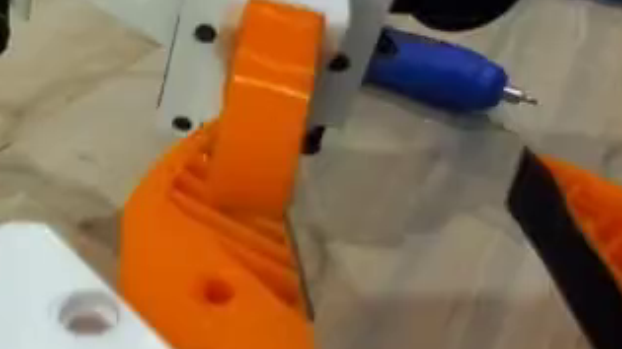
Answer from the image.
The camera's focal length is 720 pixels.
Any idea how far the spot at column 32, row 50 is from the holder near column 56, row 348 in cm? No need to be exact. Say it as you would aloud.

Forty-eight centimetres.

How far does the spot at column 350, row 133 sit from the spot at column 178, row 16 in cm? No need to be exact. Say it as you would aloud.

Twenty-nine centimetres.

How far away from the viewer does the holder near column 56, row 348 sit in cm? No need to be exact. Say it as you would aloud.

Eight centimetres.

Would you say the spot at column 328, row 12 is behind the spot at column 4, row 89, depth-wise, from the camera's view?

No.

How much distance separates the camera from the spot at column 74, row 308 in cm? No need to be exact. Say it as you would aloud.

Eight centimetres.

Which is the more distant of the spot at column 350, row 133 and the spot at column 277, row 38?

The spot at column 350, row 133.

